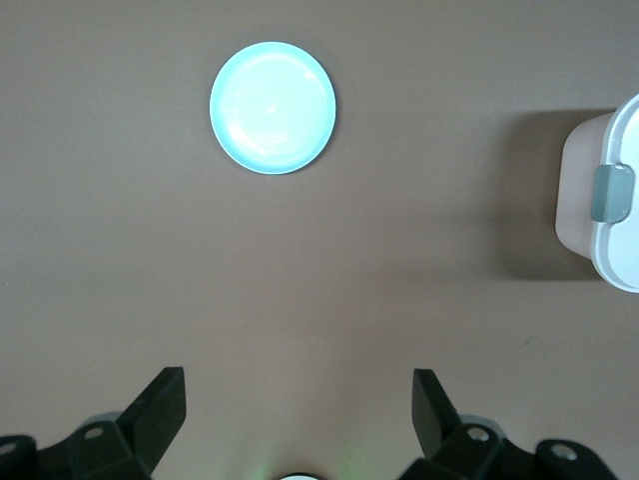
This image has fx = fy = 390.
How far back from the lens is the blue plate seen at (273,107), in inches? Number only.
22.7
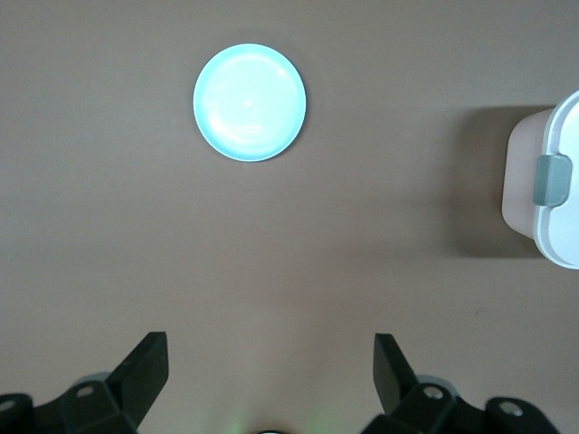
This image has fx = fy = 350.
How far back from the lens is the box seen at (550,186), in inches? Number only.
17.3
